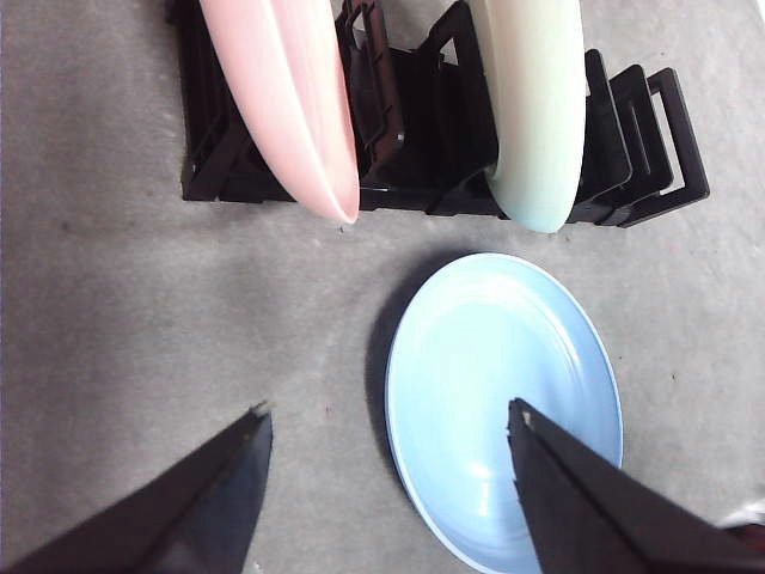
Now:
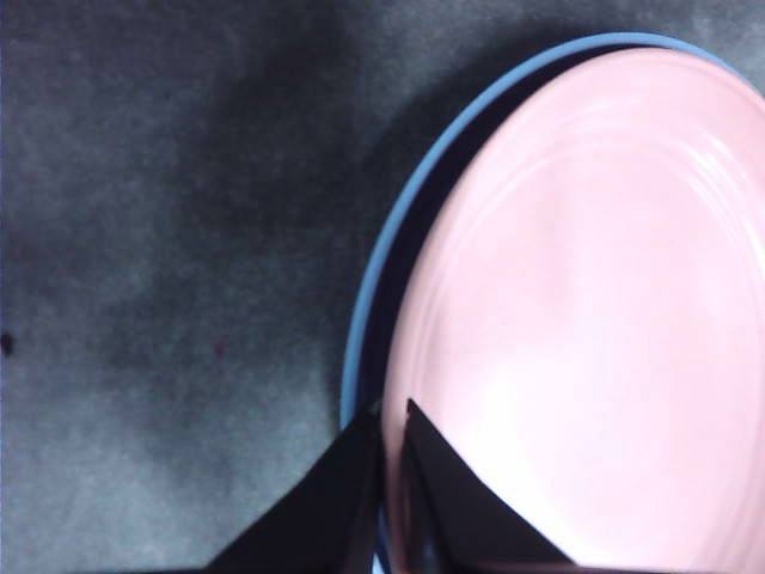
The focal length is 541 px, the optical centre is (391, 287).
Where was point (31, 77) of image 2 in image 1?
[254, 305]
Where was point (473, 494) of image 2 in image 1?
on the gripper
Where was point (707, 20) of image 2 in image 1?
[515, 237]
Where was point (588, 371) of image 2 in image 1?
[493, 410]
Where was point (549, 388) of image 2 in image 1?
[475, 419]
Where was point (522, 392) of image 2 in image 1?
[463, 422]
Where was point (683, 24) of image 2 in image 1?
[504, 241]
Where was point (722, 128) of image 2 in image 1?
[528, 287]
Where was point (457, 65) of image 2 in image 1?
[406, 276]
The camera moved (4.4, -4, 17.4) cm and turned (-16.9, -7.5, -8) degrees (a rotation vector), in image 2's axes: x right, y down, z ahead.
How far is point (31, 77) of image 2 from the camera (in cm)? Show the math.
Same point in image 1: (254, 305)
Lens distortion: small
Corrected for the turn = (254, 305) rotated by (16.9, 7.5, 8) degrees = (334, 129)
Disparity in x = 334 − 31 = 303 px
Pixels from centre = 334 − 391 = -57 px
Depth = (focal length × move right − pixels from centre × move ahead) ÷ disparity = (541 × 4.4 − (-57) × 17.4) ÷ 303 = (2380.4 − (-991.8)) ÷ 303 = 3372.2 ÷ 303 = 11.1 cm
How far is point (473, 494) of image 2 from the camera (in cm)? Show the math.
Same point in image 1: it moves with the camera, so can't triangulate
Depth by eye ≈ 8.2 cm
